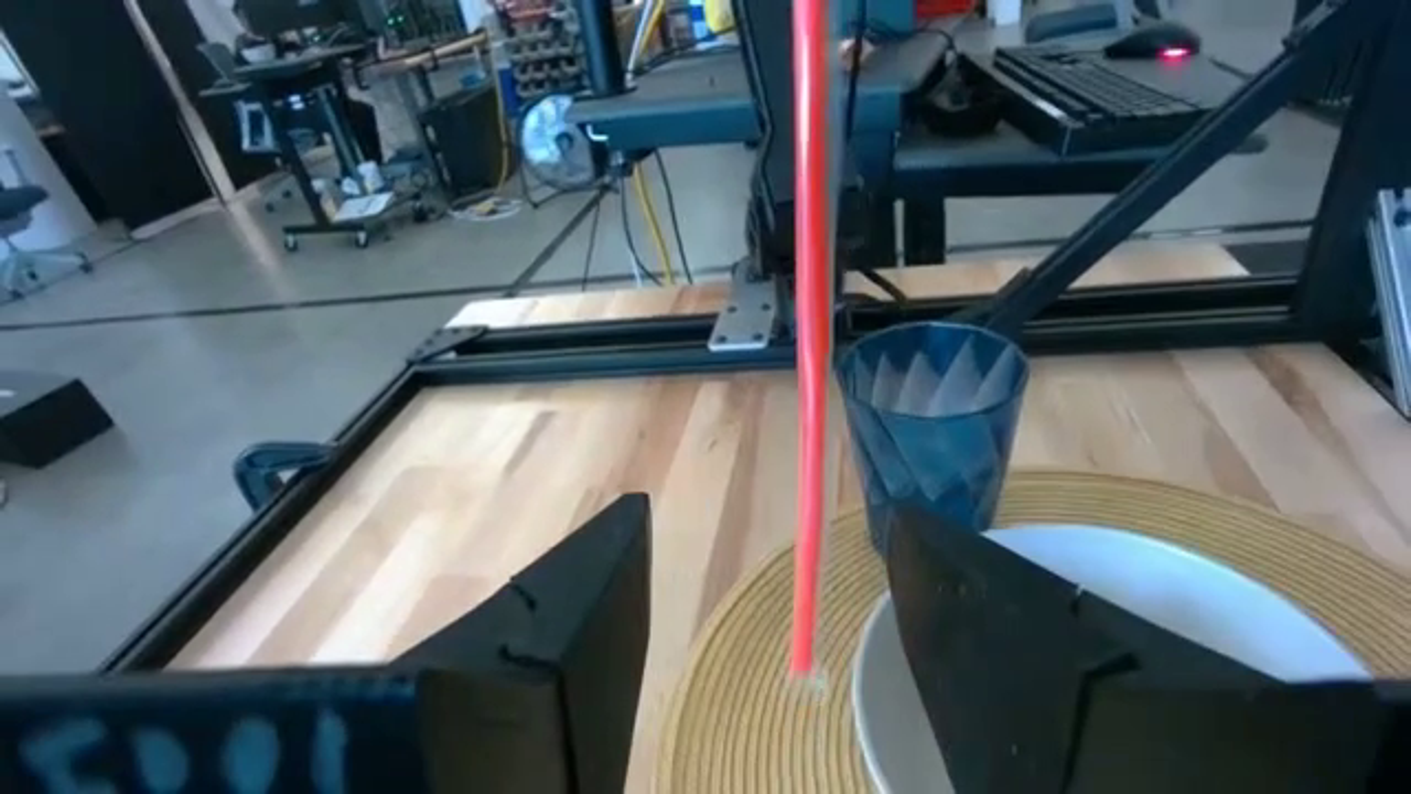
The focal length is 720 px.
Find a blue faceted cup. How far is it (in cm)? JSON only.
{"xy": [933, 376], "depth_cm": 39.1}
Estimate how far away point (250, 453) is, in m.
0.547
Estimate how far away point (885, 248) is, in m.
0.905
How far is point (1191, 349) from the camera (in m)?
0.518
